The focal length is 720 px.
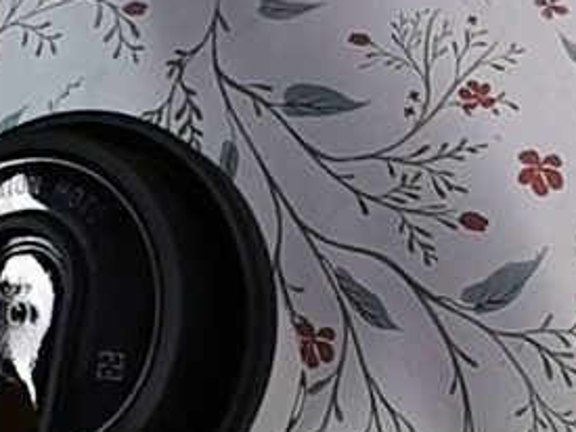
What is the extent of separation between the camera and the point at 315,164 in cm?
25.3

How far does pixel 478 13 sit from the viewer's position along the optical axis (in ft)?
0.85

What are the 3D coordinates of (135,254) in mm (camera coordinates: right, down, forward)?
(-26, 7, 118)

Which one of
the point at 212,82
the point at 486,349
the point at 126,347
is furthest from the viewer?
the point at 212,82

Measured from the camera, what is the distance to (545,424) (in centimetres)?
20.7

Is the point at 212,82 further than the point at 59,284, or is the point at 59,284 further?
the point at 212,82

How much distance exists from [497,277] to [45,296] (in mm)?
154

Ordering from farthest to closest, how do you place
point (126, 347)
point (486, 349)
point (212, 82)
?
point (212, 82), point (486, 349), point (126, 347)

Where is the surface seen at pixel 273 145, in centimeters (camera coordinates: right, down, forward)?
(-0.5, -2.5, 25.9)

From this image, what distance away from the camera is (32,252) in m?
0.12

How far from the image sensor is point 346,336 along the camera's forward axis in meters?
0.23

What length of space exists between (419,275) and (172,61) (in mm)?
131

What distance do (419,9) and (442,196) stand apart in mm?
76

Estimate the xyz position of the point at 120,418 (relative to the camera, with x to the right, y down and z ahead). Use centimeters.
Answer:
(-2.7, 3.3, 11.0)

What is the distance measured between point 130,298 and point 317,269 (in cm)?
13.0

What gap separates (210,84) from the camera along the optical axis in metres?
0.27

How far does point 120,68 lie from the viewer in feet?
0.94

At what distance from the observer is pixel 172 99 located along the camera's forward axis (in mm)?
276

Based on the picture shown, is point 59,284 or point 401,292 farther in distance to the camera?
point 401,292

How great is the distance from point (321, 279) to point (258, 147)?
0.182 feet

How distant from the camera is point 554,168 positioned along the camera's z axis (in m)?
0.23

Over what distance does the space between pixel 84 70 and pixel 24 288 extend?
19.1 centimetres
